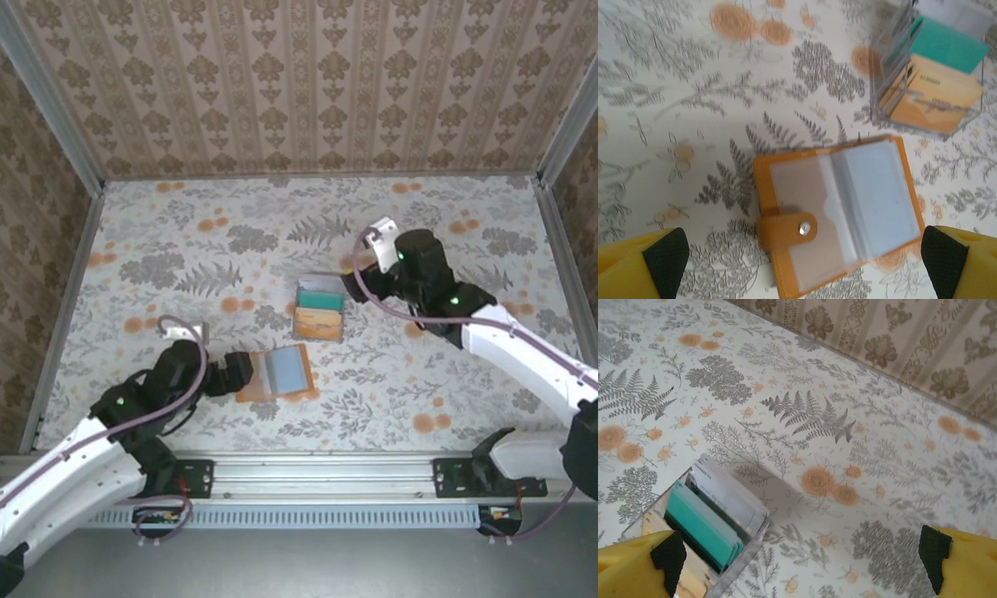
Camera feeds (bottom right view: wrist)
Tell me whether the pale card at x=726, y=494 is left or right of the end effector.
left
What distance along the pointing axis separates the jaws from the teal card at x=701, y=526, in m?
0.107 metres
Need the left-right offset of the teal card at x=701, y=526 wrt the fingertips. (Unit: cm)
9.3 centimetres left
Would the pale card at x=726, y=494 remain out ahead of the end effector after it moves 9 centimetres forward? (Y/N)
Y
